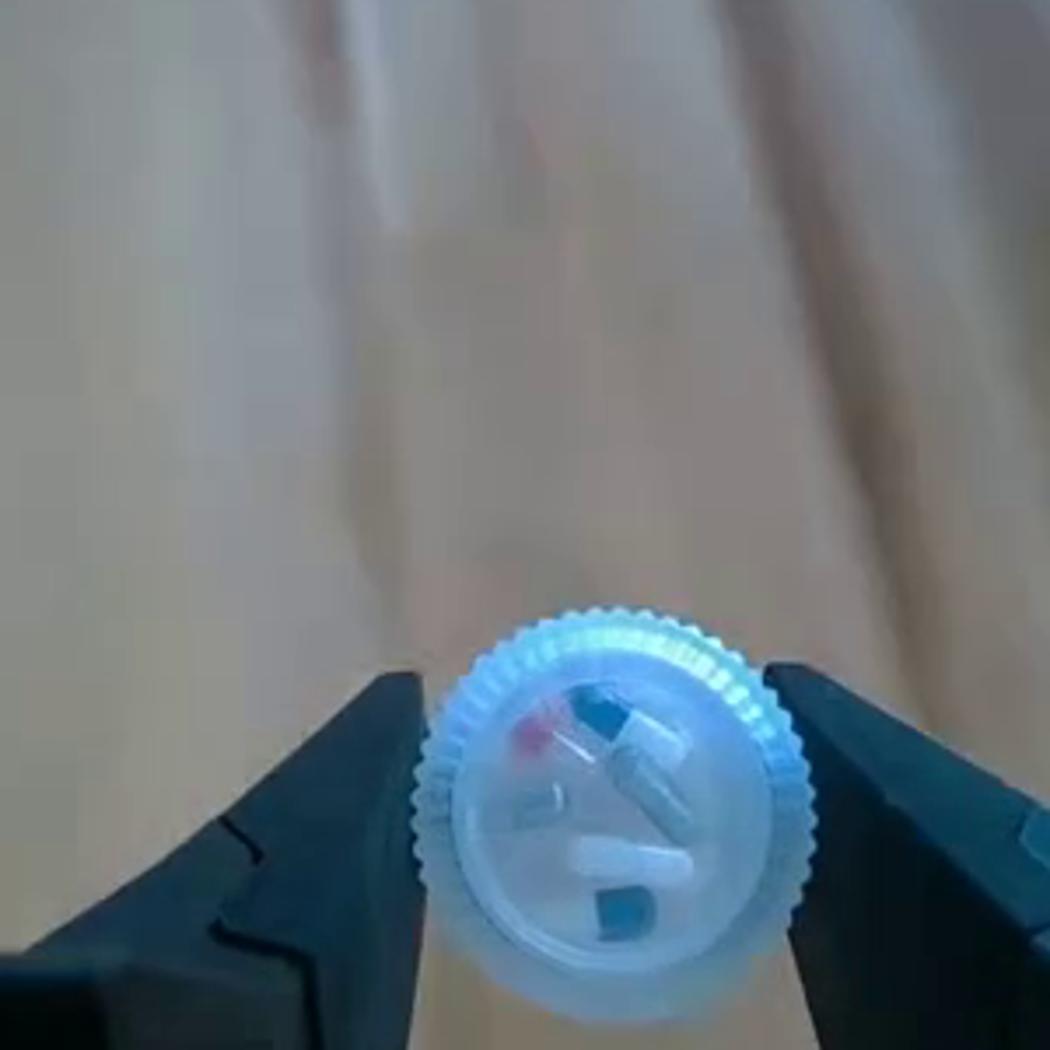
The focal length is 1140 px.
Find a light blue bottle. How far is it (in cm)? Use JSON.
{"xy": [614, 817], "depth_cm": 8.8}
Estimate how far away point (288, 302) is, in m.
0.23
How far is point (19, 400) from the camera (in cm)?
22.2
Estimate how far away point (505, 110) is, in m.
0.25
